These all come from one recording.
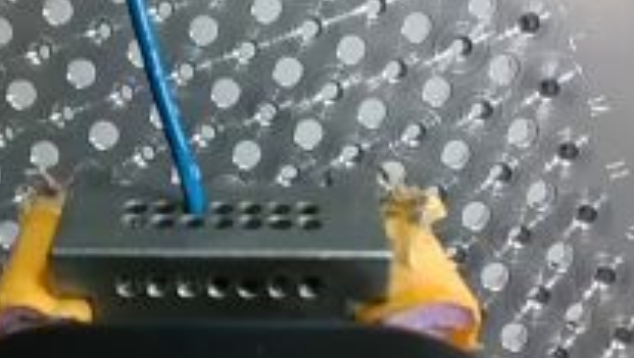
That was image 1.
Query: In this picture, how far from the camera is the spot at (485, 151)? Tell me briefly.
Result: Depth: 11.2 inches.
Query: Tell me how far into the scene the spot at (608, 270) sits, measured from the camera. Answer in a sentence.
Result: It's roughly 11.5 inches from the lens.
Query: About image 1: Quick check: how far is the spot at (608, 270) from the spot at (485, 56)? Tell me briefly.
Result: Looks like 3.0 inches.
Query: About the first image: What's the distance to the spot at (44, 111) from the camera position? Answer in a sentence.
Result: It's 10.9 inches away.
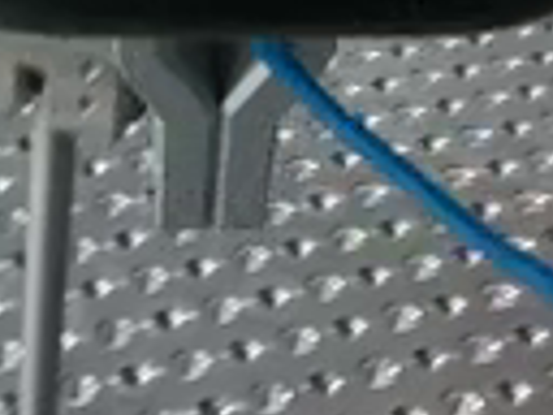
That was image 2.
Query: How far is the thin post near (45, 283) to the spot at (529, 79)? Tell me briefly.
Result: approx 8.6 inches
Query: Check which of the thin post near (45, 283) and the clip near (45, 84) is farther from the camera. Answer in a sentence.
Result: The thin post is more distant.
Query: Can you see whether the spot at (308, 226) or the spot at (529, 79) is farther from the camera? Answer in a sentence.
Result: The spot at (529, 79) is the farther one.
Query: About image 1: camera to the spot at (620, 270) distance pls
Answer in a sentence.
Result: I'd estimate 11.5 inches.
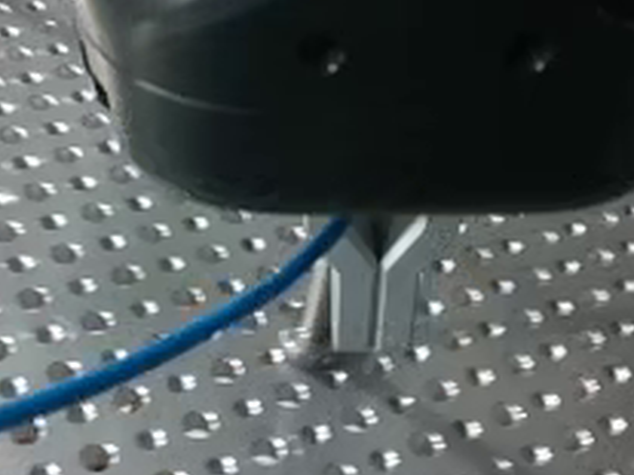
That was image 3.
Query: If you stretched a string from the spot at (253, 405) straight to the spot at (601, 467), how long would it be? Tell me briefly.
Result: Roughly 3.9 inches.
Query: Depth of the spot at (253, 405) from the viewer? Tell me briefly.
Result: Depth: 10.2 inches.
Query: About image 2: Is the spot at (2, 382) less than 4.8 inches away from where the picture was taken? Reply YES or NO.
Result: NO
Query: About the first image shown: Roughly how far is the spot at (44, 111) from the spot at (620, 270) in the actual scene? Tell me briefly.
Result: About 7.2 inches.
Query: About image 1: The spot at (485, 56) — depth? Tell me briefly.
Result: Roughly 11.0 inches.
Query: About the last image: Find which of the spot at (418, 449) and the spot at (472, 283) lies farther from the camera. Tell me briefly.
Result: The spot at (472, 283), I'd say.
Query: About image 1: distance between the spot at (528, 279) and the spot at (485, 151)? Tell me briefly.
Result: approx 1.7 inches
